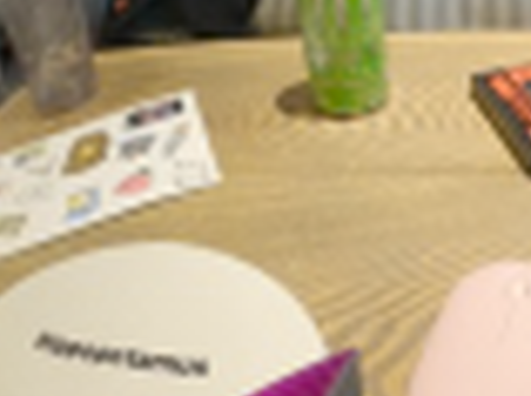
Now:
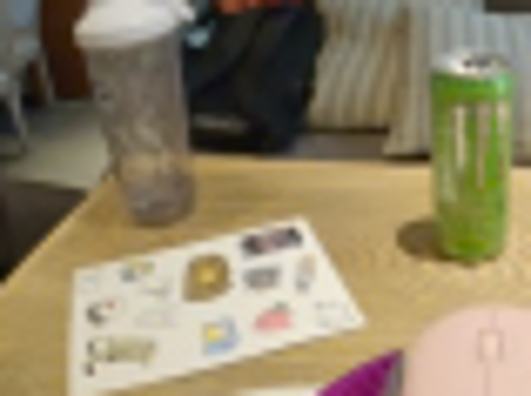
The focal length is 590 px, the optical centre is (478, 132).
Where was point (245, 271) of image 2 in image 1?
[122, 143]
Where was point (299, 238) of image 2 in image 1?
[181, 108]
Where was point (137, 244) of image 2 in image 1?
[36, 133]
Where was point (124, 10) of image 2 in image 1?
out of view
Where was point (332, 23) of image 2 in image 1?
out of view
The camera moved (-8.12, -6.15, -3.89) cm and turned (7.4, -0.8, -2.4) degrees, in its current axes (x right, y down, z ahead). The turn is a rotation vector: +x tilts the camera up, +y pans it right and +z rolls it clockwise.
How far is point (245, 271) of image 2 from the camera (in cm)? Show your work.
Same point in image 1: (122, 143)
Lens distortion: too large to triangulate
Depth ~ 42.2 cm
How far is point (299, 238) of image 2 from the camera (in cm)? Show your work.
Same point in image 1: (181, 108)
Lens distortion: too large to triangulate
Depth ~ 46.5 cm
